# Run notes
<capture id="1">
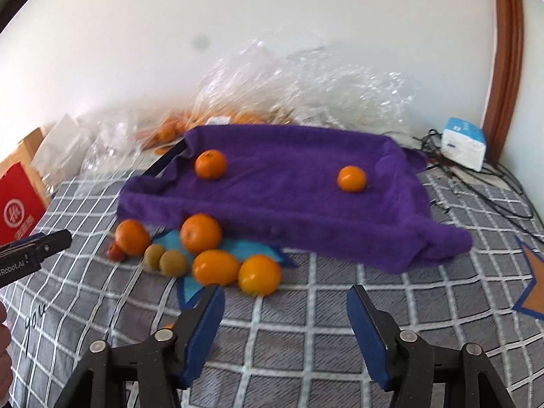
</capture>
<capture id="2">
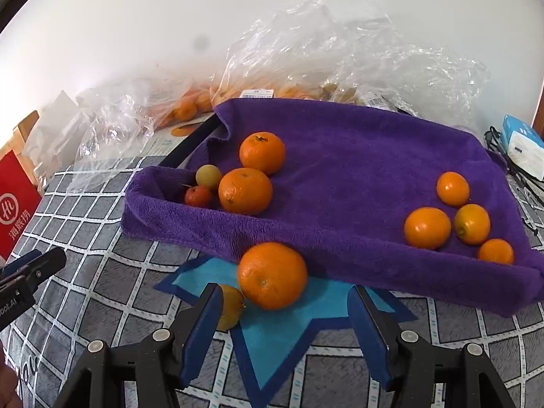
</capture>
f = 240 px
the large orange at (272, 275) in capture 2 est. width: 3.9 cm
